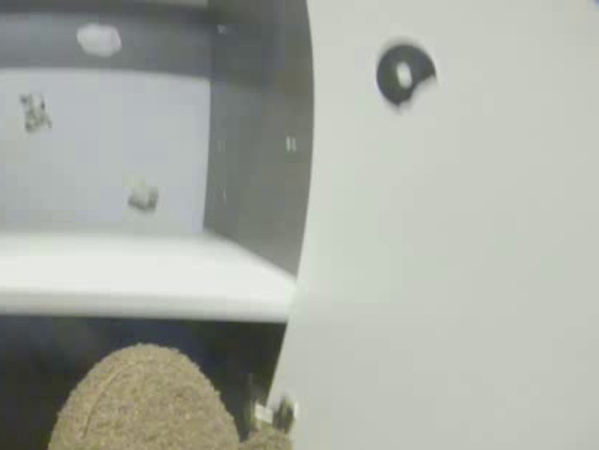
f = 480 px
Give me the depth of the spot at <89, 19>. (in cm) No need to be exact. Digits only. 47
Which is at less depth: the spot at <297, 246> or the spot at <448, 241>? spot at <448, 241>
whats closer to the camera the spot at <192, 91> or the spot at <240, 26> spot at <240, 26>
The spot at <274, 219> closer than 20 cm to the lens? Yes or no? No.
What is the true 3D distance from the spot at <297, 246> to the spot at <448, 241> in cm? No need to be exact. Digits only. 15
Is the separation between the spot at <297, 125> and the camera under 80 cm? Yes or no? Yes.
